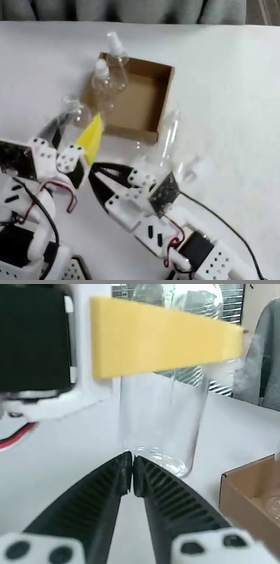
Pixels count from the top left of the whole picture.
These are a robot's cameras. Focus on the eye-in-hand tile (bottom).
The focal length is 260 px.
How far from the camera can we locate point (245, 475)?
276mm

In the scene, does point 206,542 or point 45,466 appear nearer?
point 206,542

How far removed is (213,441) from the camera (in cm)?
41.6

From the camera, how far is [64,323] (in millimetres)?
75

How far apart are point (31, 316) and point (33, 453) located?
0.39m

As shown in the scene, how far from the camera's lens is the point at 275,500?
0.28m

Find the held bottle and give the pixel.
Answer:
(164, 424)

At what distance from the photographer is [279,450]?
0.25 metres

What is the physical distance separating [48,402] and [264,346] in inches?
20.49

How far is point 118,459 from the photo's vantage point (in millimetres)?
127

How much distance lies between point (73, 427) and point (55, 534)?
0.42m

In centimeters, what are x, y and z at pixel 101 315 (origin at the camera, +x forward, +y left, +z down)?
(7.3, 1.1, -3.0)

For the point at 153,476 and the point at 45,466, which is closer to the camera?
the point at 153,476

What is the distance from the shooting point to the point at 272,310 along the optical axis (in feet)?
1.54

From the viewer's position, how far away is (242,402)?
53.9 centimetres

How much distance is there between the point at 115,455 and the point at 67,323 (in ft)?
1.10

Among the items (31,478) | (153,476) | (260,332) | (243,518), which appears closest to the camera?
(153,476)

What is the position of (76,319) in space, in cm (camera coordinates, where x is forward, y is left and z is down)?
(7.4, 1.8, -2.9)
